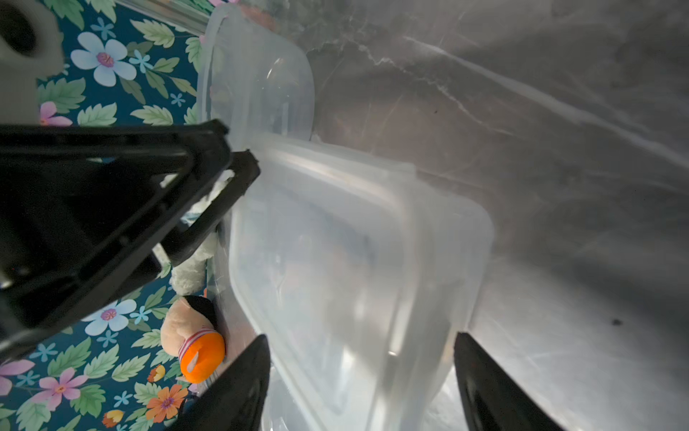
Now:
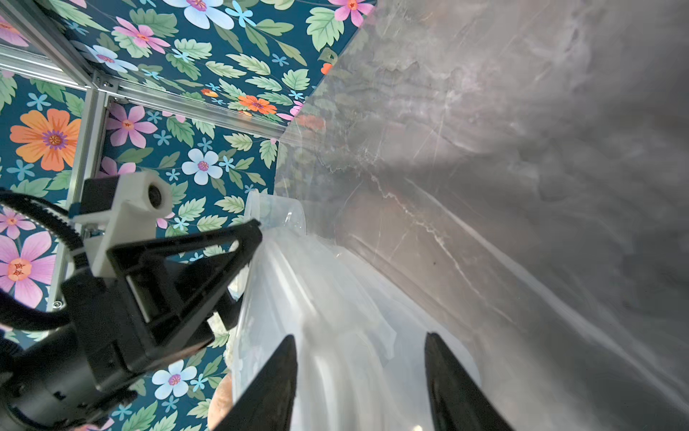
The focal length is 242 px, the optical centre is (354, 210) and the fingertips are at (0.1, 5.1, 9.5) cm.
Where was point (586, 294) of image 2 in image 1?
[581, 88]
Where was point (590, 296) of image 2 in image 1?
[585, 88]
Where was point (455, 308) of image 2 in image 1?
[456, 144]
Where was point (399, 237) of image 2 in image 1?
[394, 101]
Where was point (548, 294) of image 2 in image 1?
[548, 99]
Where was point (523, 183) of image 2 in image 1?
[536, 7]
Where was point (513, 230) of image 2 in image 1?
[520, 55]
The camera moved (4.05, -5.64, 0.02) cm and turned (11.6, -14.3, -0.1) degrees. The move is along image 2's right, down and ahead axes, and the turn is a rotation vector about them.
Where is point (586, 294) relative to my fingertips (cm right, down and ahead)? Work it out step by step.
Same point in image 1: (581, 88)
Lens distortion: small, but non-square pixels can throw off triangulation
Estimated depth ≈ 8.3 cm
Right of the camera ≈ 8.0 cm
Down from the camera ≈ 2.7 cm
Offset = (right, down, depth) − fingertips = (8.0, 2.7, 8.3) − (0.1, 5.1, 9.5) = (7.9, -2.4, -1.2) cm
Between the fingers? no
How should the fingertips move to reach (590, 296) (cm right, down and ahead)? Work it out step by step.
Same point in image 1: (585, 88)
Lens distortion: small, but non-square pixels can throw off triangulation
Estimated depth ≈ 8.2 cm
Right of the camera = (x − centre x) × depth ÷ focal length = (590 − 354) × 8.2 ÷ 242 = 8.0 cm
Down from the camera = (y − centre y) × depth ÷ focal length = (296 − 210) × 8.2 ÷ 242 = 2.9 cm
Offset = (right, down, depth) − fingertips = (8.0, 2.9, 8.2) − (0.1, 5.1, 9.5) = (7.9, -2.2, -1.3) cm
Between the fingers? no
